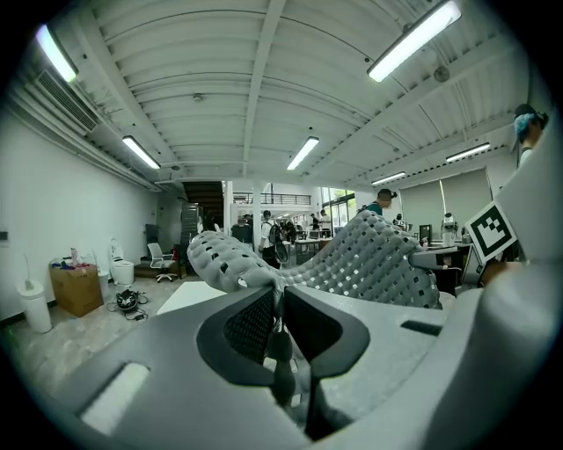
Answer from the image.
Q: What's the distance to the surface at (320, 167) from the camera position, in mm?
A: The surface at (320, 167) sits about 3116 mm away.
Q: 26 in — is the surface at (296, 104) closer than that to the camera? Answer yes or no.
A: No
